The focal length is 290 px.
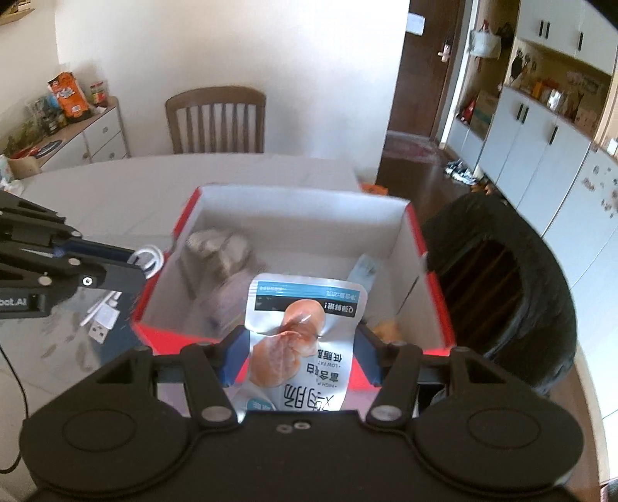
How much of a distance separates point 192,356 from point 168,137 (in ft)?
4.644

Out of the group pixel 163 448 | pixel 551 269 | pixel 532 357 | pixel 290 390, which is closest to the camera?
pixel 163 448

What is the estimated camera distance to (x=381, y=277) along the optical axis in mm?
402

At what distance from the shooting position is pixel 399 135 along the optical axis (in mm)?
2709

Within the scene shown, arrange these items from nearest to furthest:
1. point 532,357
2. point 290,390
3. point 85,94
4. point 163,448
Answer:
1. point 163,448
2. point 290,390
3. point 532,357
4. point 85,94

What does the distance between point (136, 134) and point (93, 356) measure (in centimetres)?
127.8

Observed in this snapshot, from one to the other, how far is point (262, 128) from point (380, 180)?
123.6 centimetres

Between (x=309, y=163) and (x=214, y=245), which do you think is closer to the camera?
(x=214, y=245)

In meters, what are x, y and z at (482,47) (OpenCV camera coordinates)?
(1.635, -1.987, 1.677)

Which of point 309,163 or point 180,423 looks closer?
point 180,423

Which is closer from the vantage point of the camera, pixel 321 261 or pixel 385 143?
pixel 321 261

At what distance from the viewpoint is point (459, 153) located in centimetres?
238.0

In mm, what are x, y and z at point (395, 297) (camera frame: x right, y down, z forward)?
(124, 45, 373)

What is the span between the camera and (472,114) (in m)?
2.057

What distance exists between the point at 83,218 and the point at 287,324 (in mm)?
558

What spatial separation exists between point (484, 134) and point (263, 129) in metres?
1.986

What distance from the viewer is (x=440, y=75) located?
222.6 centimetres

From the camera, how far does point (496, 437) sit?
0.134 feet

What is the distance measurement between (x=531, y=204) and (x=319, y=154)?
1.513m

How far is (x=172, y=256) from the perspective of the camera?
27.9 cm

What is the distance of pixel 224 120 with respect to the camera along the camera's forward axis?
1141 millimetres

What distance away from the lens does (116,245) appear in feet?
1.361

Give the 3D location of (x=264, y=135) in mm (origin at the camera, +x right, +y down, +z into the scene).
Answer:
(-172, -556, 1147)
